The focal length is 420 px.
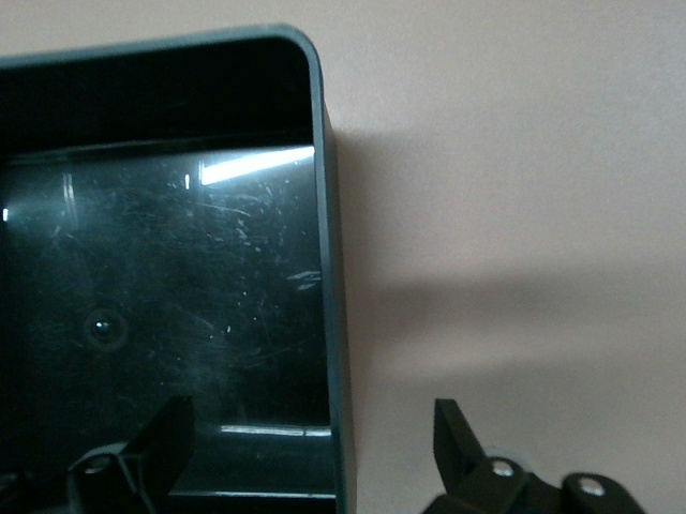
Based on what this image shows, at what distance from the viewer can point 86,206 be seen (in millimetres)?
260

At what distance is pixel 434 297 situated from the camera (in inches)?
9.24

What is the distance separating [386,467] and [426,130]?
0.198 metres

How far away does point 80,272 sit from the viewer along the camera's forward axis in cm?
26.5

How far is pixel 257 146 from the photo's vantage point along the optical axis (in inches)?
9.53

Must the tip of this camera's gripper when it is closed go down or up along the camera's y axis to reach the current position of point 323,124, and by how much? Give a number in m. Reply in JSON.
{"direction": "up", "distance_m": 0.104}

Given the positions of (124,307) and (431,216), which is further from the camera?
(124,307)

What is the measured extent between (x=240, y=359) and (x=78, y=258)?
123 mm

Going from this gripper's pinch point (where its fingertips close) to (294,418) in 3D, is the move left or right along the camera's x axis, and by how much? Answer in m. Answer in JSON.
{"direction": "left", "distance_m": 0.021}

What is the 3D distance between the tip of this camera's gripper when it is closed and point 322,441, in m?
0.105

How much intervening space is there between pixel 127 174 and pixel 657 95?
0.301 m

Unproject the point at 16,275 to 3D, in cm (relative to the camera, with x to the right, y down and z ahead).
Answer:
(-21.7, 1.1, 27.1)

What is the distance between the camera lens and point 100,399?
0.273 metres

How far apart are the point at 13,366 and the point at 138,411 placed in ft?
0.308

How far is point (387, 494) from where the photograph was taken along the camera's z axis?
0.249 metres

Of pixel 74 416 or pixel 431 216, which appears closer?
pixel 431 216

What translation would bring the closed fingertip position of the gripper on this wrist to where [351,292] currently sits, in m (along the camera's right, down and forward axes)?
(0.014, -0.040, 0.078)

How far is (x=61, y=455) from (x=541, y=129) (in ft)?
1.199

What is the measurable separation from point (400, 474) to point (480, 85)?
228 millimetres

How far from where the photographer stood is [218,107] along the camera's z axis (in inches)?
7.65

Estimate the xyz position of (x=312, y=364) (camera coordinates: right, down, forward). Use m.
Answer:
(-0.020, 0.064, 0.252)

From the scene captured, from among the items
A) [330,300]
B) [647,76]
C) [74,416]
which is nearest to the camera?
[330,300]

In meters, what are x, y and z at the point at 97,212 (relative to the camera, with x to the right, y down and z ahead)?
(-0.157, -0.029, 0.260)

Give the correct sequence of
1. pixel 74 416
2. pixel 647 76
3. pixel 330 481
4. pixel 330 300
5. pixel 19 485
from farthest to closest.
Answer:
1. pixel 74 416
2. pixel 330 481
3. pixel 647 76
4. pixel 330 300
5. pixel 19 485

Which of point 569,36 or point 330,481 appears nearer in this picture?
point 569,36

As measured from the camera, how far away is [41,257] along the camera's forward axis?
10.53 inches

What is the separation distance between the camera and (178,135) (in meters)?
0.242
